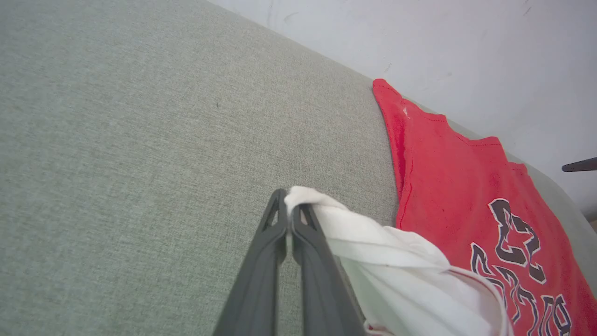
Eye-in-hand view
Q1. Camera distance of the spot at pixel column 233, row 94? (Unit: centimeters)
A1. Looks like 20.8 centimeters.

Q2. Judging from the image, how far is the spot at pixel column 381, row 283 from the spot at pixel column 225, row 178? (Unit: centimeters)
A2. Around 11.4 centimeters.

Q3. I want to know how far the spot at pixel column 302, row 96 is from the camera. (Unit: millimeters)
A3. 244 millimeters or so.

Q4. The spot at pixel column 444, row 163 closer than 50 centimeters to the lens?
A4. Yes.

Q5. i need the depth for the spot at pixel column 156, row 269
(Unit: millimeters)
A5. I'd estimate 121 millimeters.

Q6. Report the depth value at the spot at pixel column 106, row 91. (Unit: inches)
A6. Close to 6.4 inches.

